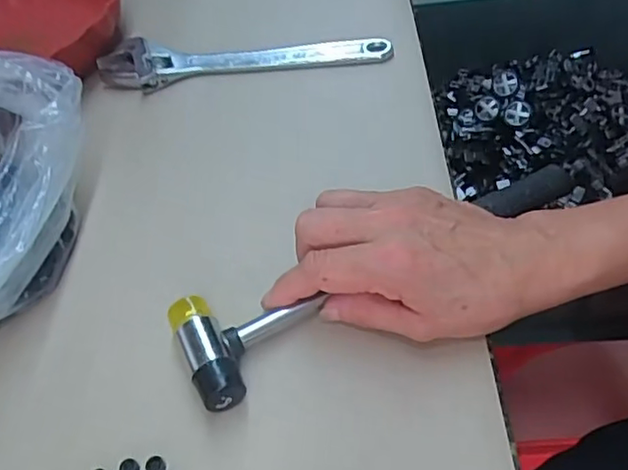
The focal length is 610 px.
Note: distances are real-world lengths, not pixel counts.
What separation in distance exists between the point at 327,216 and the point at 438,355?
0.09 meters

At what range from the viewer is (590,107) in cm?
55.6

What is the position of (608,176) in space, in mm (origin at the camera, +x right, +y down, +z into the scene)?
(268, -53, 556)

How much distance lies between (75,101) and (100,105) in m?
0.09

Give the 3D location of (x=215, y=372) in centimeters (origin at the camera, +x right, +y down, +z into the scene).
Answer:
(-4.9, 6.8, 30.3)

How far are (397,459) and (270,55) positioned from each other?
13.19 inches

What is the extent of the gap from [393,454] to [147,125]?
1.036ft

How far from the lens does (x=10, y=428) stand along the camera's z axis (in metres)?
0.32

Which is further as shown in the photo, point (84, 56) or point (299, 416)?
point (84, 56)

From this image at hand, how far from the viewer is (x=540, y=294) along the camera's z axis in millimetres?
302

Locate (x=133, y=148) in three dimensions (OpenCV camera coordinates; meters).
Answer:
(-0.137, -0.066, 0.464)

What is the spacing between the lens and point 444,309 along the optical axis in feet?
0.98

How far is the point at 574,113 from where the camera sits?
0.56 m

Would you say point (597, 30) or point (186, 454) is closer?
point (186, 454)

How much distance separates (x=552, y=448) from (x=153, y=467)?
0.68 m

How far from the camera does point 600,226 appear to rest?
1.039ft

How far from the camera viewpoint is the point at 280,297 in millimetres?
327

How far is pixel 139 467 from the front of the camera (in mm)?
296

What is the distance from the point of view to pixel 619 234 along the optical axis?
31.0 cm

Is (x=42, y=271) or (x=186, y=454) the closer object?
(x=186, y=454)

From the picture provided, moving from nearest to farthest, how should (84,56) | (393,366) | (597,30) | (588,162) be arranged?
(393,366), (84,56), (588,162), (597,30)

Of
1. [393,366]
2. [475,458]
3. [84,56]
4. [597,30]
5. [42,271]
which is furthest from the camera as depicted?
[597,30]

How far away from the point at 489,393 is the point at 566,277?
0.07 meters
